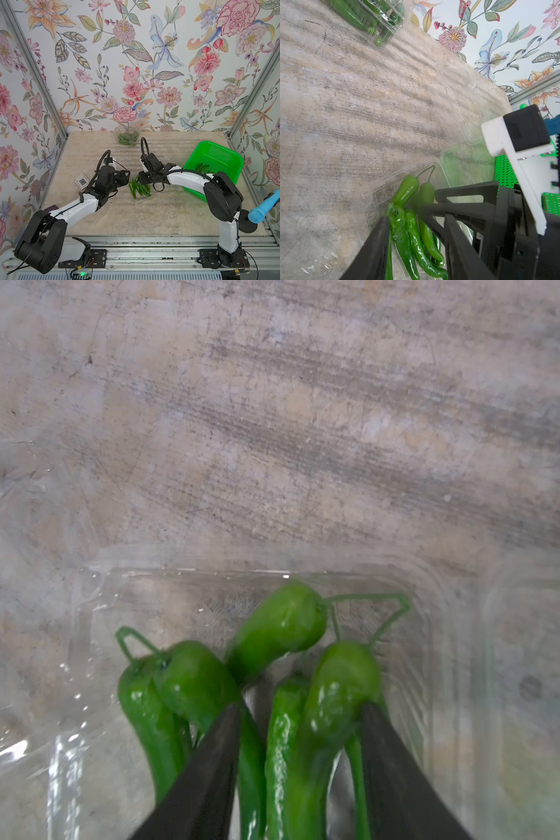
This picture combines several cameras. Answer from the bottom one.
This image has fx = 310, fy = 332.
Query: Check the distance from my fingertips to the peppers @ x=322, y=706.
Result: approx. 0.4 inches
